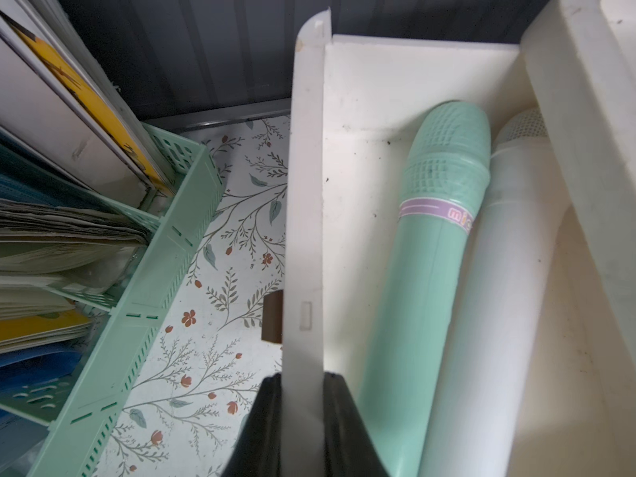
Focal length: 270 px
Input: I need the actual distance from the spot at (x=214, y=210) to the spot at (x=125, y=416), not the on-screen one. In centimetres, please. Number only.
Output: 22.5
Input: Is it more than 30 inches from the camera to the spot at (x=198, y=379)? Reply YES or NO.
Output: NO.
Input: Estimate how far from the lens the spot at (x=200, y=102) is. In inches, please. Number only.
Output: 15.2
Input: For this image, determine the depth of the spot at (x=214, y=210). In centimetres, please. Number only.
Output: 32.9
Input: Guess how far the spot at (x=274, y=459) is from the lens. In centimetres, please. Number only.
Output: 6.8
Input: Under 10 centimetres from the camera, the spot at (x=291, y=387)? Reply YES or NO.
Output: YES.
